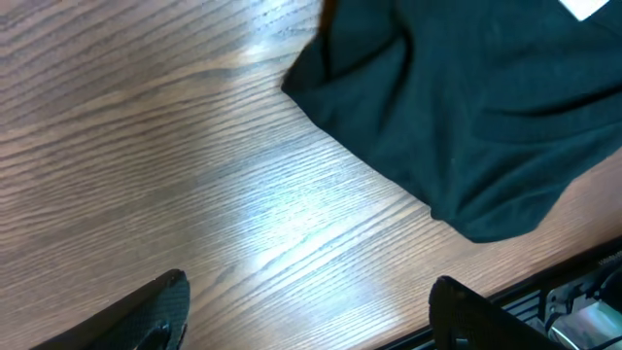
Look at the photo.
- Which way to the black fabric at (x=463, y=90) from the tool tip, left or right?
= right
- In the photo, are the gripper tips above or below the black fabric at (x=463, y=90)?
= below
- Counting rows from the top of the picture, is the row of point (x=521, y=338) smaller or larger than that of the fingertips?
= larger
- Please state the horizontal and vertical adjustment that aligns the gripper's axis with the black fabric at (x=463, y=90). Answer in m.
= right by 0.124, up by 0.021
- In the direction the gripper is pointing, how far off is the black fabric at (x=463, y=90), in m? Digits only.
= 0.191
